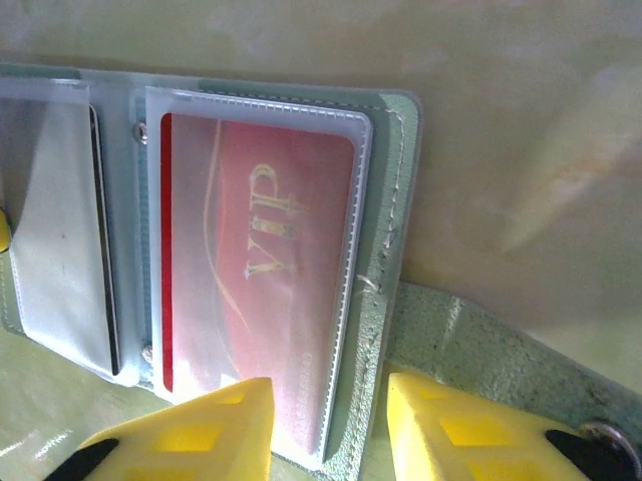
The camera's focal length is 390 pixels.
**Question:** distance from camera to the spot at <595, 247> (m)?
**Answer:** 0.075 m.

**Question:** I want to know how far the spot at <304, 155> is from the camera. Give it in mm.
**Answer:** 86 mm.

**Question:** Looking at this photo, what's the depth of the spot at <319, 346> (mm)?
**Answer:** 96 mm.

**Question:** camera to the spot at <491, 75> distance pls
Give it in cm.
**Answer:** 7.6 cm.

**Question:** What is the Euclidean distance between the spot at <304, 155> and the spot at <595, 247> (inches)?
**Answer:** 2.4 in.

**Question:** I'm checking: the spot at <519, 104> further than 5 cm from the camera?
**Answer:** Yes.

